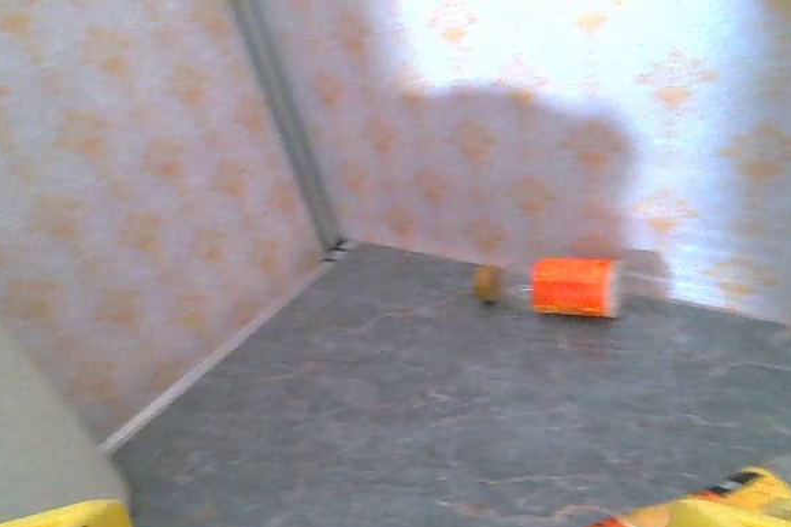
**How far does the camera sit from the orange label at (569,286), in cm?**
About 53.6 centimeters.

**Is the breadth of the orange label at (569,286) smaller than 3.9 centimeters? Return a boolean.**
false

